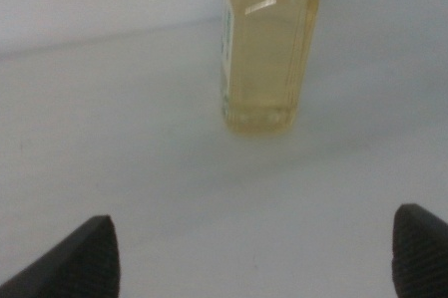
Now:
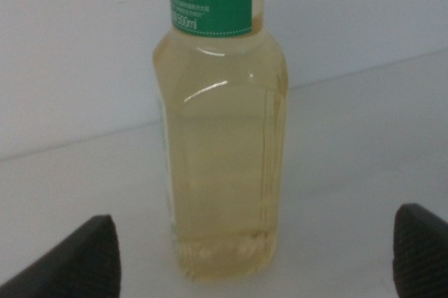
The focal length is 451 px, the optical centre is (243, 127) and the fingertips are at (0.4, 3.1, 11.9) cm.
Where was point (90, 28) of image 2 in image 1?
out of view
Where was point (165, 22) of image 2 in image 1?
out of view
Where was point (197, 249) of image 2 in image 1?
[239, 114]
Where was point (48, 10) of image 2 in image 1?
out of view
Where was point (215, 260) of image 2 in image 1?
[251, 122]
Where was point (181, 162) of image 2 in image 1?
[237, 56]
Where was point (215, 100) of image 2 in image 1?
[266, 14]
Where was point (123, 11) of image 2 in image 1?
out of view
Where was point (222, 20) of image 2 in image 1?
out of view
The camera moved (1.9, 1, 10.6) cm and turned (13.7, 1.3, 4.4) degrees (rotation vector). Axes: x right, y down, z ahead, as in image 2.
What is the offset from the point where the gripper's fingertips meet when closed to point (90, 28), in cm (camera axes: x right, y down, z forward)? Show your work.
Match in image 1: out of view, so can't triangulate
Depth by eye ≈ 33.0 cm
Right of the camera = (x - centre x) × depth / focal length = (90 - 243) × 33.0 / 451 = -11.2 cm
Down from the camera = (y - centre y) × depth / focal length = (28 - 127) × 33.0 / 451 = -7.2 cm
Offset = (right, down, depth) - fingertips = (-11.2, -7.2, 33.0) - (0.4, 3.1, 11.9) = (-11.6, -10.3, 21.1) cm
Between the fingers? no
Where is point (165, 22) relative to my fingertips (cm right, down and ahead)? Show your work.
Match in image 1: out of view, so can't triangulate
Depth by eye ≈ 35.1 cm
Right of the camera = (x - centre x) × depth / focal length = (165 - 243) × 35.1 / 451 = -6.1 cm
Down from the camera = (y - centre y) × depth / focal length = (22 - 127) × 35.1 / 451 = -8.2 cm
Offset = (right, down, depth) - fingertips = (-6.1, -8.2, 35.1) - (0.4, 3.1, 11.9) = (-6.5, -11.3, 23.2) cm
Between the fingers? no
